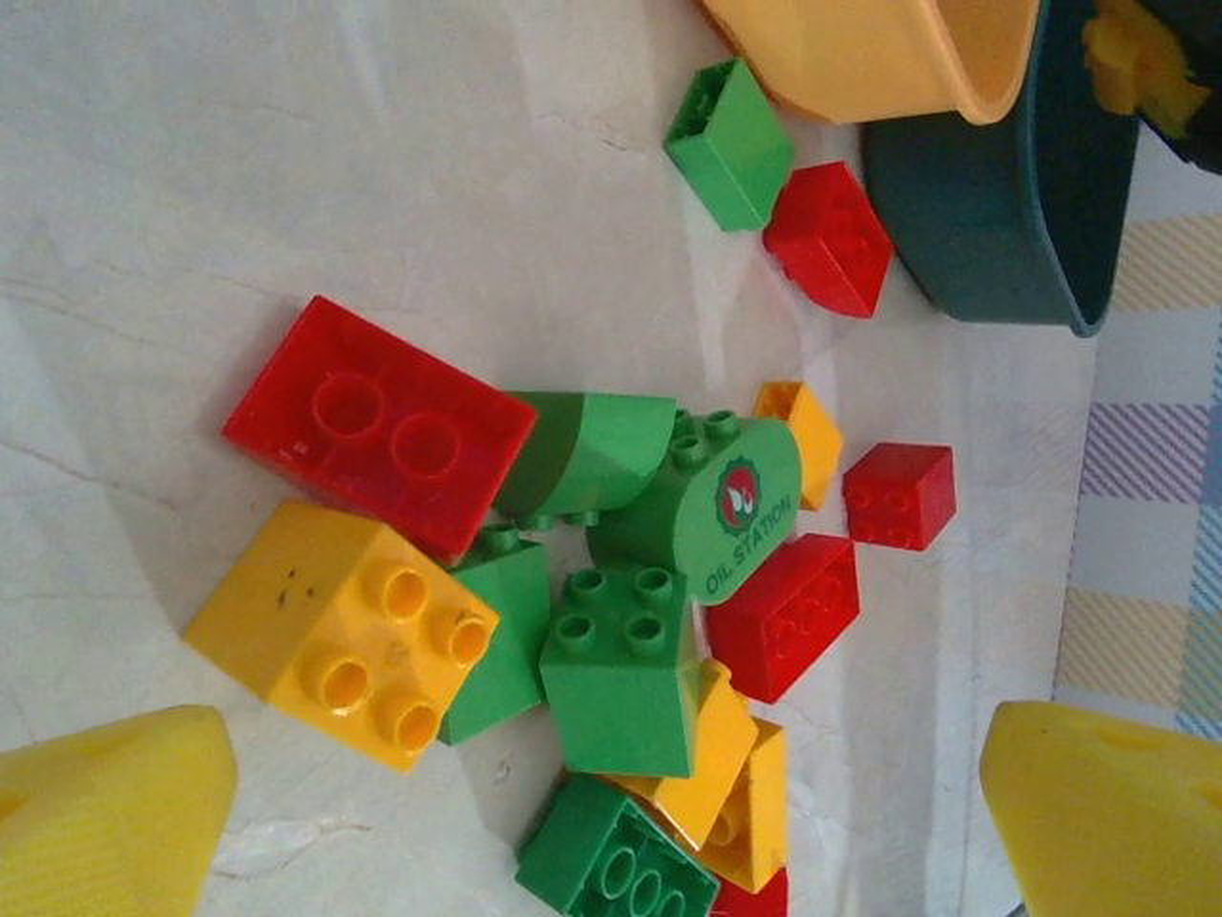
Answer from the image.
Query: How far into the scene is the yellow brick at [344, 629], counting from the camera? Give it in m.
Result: I'd say 0.116 m.
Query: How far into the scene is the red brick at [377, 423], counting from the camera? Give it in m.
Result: I'd say 0.138 m.
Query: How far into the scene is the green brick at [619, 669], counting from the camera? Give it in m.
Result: I'd say 0.163 m.
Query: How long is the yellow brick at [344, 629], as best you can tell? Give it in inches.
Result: Probably 1.8 in.
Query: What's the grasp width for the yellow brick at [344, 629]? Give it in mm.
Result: Somewhere near 31 mm.
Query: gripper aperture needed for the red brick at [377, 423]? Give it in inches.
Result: 1.2 in
